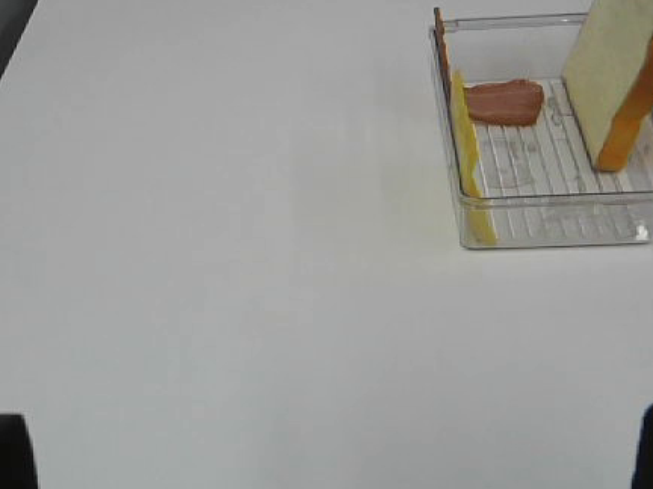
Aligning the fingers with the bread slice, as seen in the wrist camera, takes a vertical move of 2.3 centimeters up.
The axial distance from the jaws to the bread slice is 38.7 centimeters.
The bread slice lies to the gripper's right.
